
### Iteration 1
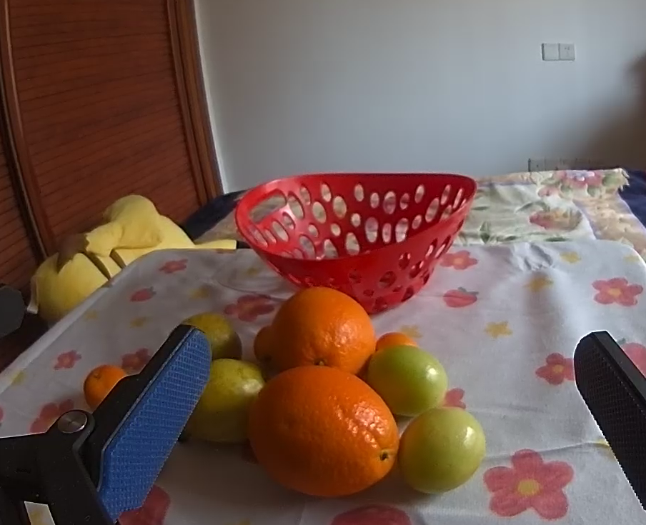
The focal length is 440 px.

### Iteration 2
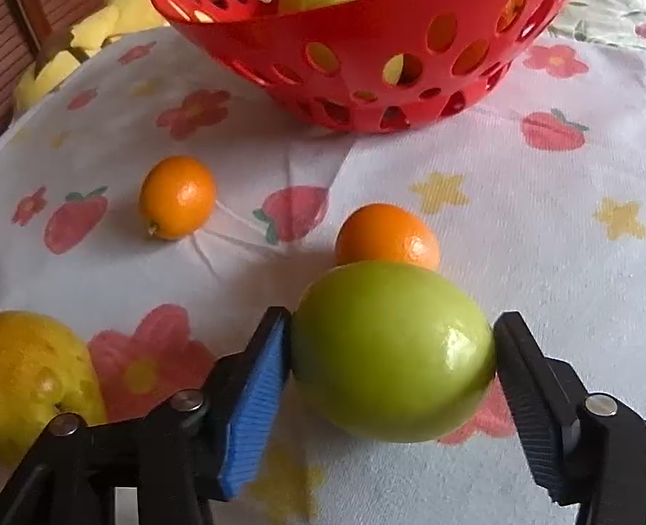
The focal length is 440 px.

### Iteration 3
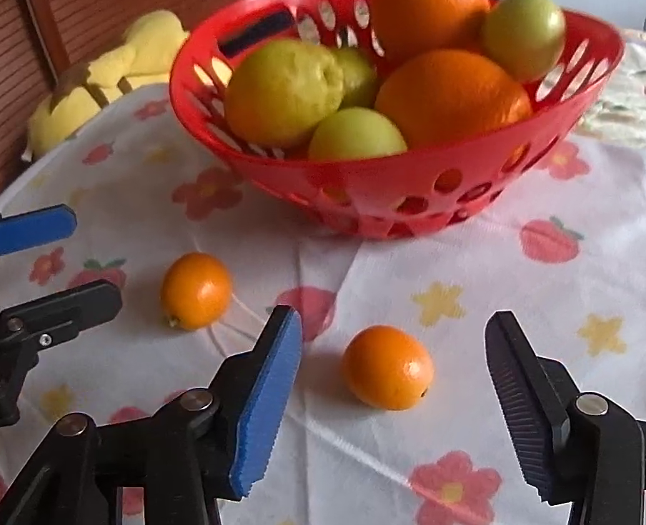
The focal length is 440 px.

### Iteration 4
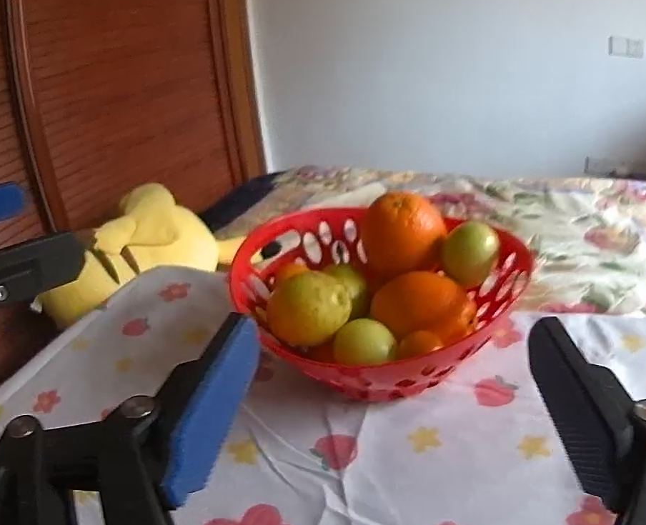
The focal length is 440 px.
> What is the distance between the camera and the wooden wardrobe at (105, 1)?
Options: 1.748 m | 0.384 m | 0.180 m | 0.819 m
0.819 m
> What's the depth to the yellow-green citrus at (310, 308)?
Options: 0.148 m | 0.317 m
0.317 m
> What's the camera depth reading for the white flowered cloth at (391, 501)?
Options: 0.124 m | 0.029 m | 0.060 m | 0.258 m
0.258 m
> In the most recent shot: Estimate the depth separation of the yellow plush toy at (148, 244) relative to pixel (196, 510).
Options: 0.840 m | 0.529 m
0.529 m
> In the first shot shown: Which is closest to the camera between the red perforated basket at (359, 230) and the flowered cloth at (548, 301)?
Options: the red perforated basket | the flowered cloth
the flowered cloth
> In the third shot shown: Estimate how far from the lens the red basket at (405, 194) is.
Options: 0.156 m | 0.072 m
0.156 m
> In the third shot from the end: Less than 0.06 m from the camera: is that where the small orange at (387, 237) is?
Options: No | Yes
No
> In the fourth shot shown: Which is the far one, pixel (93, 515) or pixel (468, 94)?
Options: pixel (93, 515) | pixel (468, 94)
pixel (468, 94)
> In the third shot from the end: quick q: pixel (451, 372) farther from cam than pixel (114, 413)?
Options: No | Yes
No
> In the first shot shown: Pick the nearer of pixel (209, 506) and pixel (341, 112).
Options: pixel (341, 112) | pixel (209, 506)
pixel (209, 506)
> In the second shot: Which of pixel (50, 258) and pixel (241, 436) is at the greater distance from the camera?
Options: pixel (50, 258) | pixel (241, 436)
pixel (50, 258)
